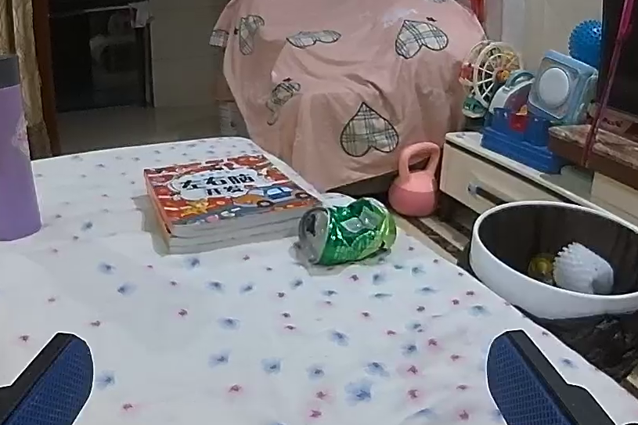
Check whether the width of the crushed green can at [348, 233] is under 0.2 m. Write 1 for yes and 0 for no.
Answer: 1
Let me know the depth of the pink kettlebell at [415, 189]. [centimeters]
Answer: Roughly 163.1 cm.
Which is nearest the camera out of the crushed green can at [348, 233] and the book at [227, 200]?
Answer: That's the crushed green can.
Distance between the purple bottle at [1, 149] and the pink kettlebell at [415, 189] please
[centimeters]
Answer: roughly 141.4 cm
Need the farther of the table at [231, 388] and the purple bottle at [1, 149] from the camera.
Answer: the purple bottle
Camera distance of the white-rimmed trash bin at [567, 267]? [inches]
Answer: Maybe 16.9 in.
